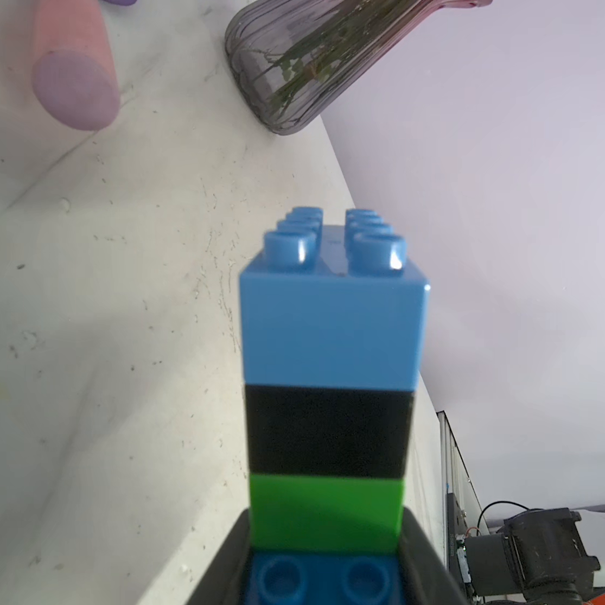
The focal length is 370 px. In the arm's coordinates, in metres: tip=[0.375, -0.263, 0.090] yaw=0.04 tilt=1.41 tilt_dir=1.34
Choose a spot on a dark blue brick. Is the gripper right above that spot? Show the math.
Dark blue brick: at (323, 597)
Where the gripper would land: (140, 566)
Offset right in the picture ≈ -0.015 m (as if seen from straight overhead; perspective puts the point's pixel right of the landing spot)
Offset up in the picture ≈ -0.017 m
Picture right, in the arm's axes = (cos(yaw), sin(yaw)) = (cos(0.04), sin(0.04)) = (0.999, 0.040)
Picture up, in the arm's axes = (-sin(yaw), cos(yaw)) = (-0.040, 0.999)
Move = offset right × picture right + offset up × picture up = -0.015 × (0.999, 0.040) + (-0.017) × (-0.040, 0.999) = (-0.014, -0.018) m
Target = tip + move = (0.375, -0.263) + (-0.014, -0.018) = (0.361, -0.281) m
Length of the move = √((-0.014)² + (-0.018)²) = 0.023 m
Lined up (within 0.02 m)? 0.023 ≥ 0.02, so no
